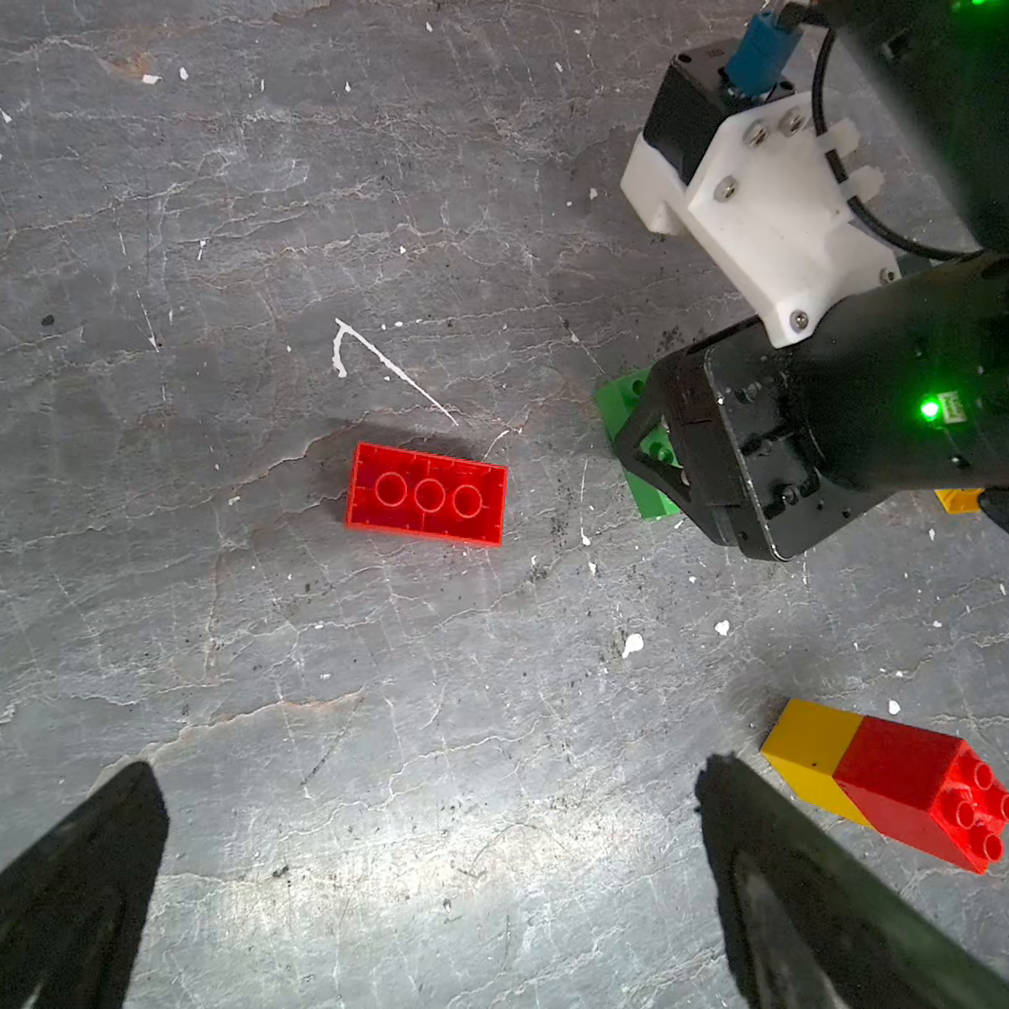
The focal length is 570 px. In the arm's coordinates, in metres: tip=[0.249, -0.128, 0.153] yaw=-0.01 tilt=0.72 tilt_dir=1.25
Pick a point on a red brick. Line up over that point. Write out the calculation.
Red brick: at (426, 494)
Where the gripper would land: (345, 689)
Offset right in the image: about 0.028 m
Offset up in the image: about 0.072 m
Image right, in the arm's axes = (cos(yaw), sin(yaw)) = (cos(-0.01), sin(-0.01)) = (1.000, -0.010)
Image up, in the arm's axes = (-sin(yaw), cos(yaw)) = (0.010, 1.000)
Move = offset right * image right + offset up * image up = 0.028 * (1.000, -0.010) + 0.072 * (0.010, 1.000) = (0.029, 0.072) m
New position = tip + move = (0.249, -0.128) + (0.029, 0.072) = (0.278, -0.056) m
Distance to move = sqrt(0.029^2 + 0.072^2) = 0.078 m
Lined up before the move (within 0.02 m)? 0.078 >= 0.02, so no
